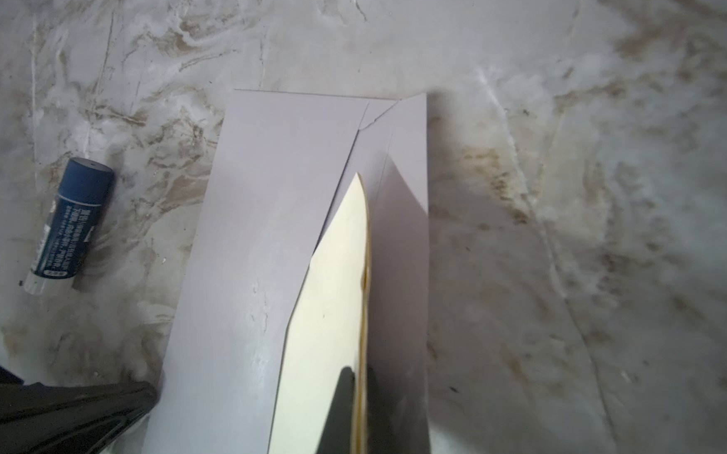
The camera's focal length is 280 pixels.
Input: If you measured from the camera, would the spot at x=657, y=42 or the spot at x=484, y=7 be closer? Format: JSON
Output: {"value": "spot at x=657, y=42"}
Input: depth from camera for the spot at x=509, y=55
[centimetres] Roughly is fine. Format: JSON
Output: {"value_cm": 11}
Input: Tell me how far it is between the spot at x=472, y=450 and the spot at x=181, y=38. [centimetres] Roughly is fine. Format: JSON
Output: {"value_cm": 28}
